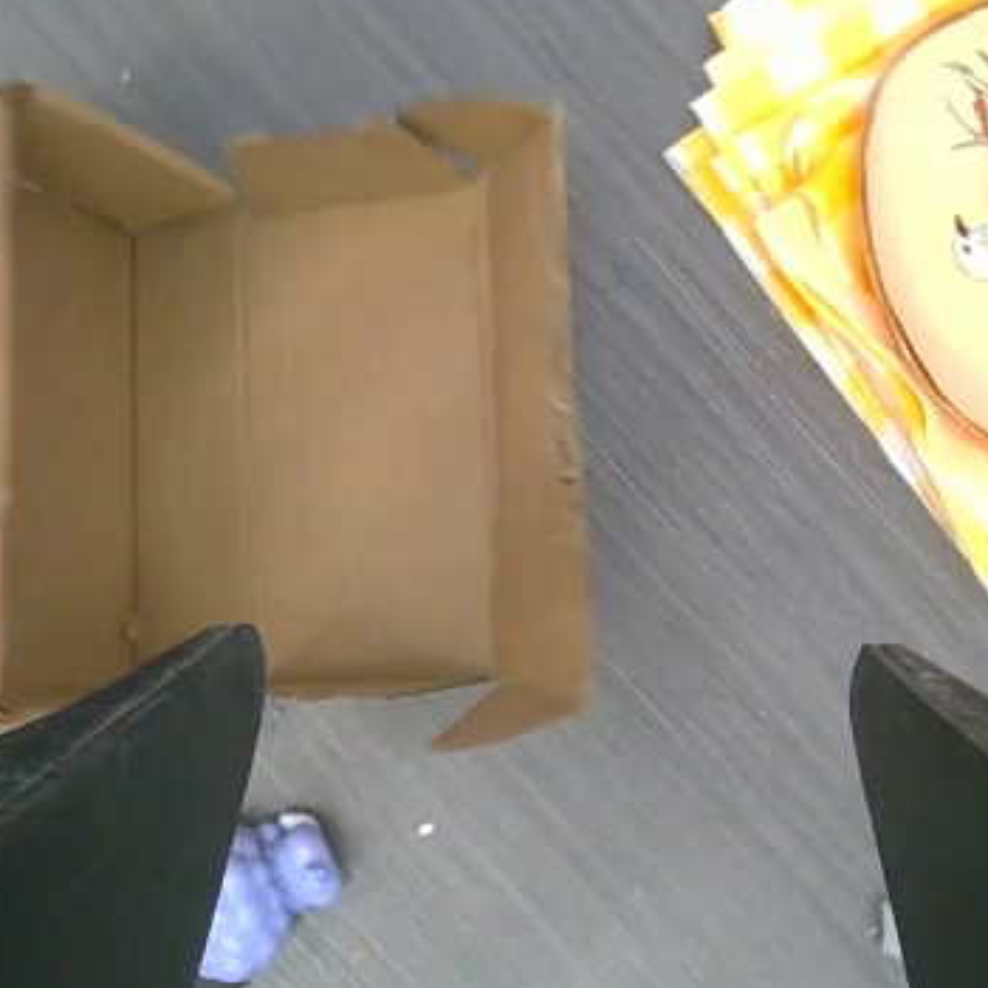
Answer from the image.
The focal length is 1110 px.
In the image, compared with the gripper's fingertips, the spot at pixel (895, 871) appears lower.
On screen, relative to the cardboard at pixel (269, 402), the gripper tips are lower.
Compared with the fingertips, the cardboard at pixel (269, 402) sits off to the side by 11 centimetres to the left.
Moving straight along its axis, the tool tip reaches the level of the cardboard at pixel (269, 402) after 21 centimetres.
